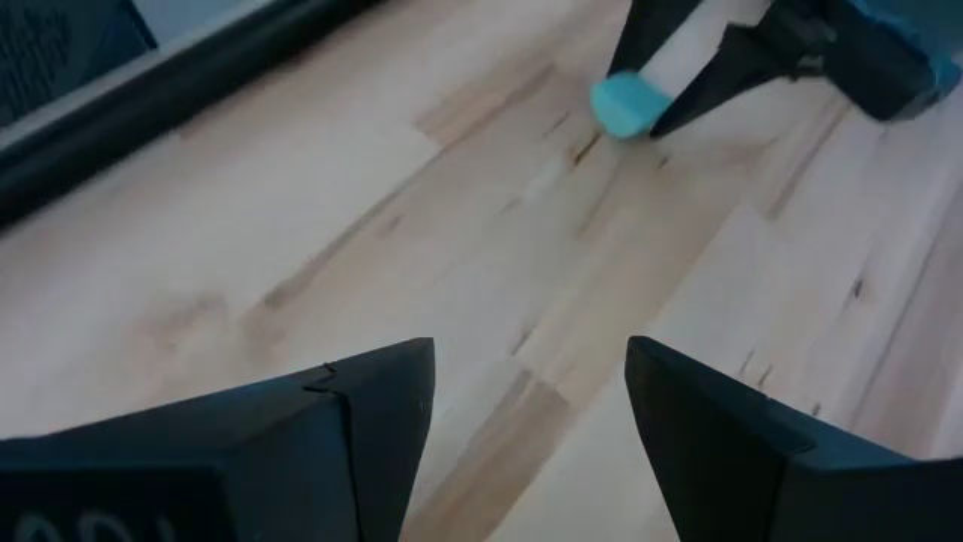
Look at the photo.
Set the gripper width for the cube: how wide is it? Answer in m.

0.035

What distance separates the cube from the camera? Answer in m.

0.246

